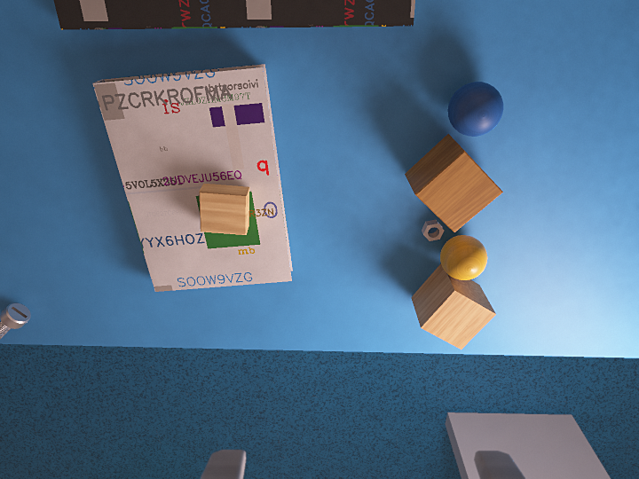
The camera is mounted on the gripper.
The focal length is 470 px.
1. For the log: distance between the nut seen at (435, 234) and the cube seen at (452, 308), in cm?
It comes to 6.6 centimeters.
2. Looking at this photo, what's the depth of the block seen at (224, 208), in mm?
Its depth is about 372 millimeters.
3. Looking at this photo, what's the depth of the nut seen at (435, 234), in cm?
It's about 42.1 centimeters away.
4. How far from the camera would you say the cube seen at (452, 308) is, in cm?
Its depth is about 40.6 centimeters.
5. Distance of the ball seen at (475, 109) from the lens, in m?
About 0.336 meters.
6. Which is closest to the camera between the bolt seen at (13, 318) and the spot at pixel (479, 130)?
It looks like the spot at pixel (479, 130) is nearer.
